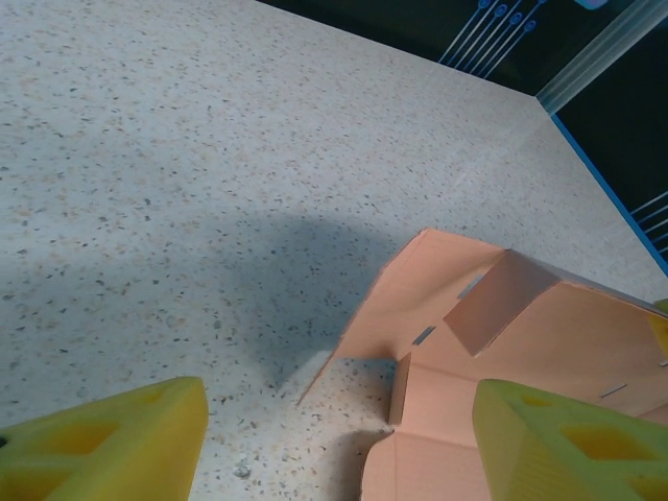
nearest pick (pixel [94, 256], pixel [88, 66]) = pixel [94, 256]
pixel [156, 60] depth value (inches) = 11.9
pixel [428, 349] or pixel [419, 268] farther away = pixel [428, 349]
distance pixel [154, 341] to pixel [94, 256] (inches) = 2.1
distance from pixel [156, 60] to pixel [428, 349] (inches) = 11.1
